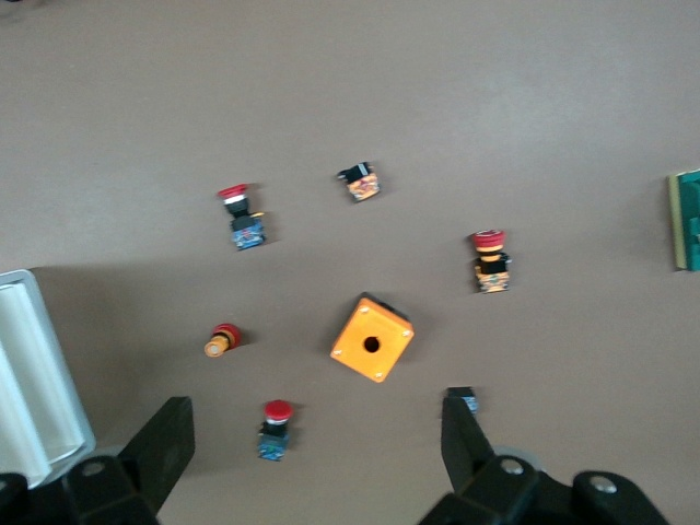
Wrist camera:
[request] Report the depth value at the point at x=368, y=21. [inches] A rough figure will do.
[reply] 20 inches.
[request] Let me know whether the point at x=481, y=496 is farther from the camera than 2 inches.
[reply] Yes.
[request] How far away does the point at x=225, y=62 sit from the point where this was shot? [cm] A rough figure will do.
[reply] 51 centimetres.
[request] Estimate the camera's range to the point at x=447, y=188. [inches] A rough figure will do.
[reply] 21 inches.
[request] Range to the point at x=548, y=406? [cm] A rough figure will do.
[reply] 59 centimetres.
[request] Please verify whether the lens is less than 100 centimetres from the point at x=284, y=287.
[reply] Yes.
